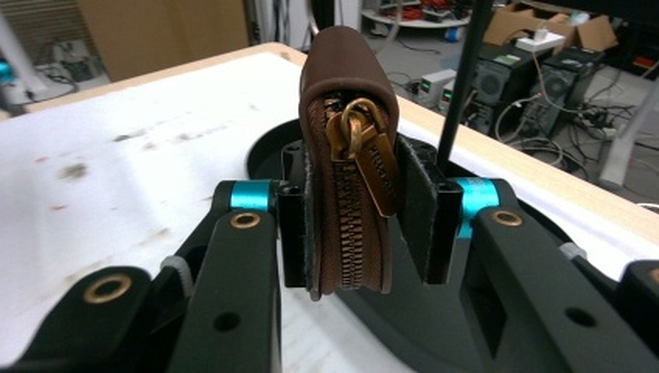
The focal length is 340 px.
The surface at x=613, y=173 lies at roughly 48.2 inches from the camera.
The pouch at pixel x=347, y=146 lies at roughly 3.9 inches from the camera.
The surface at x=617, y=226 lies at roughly 11.2 inches from the camera.
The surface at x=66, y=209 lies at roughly 11.9 inches from the camera.
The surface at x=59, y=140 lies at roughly 15.3 inches from the camera.
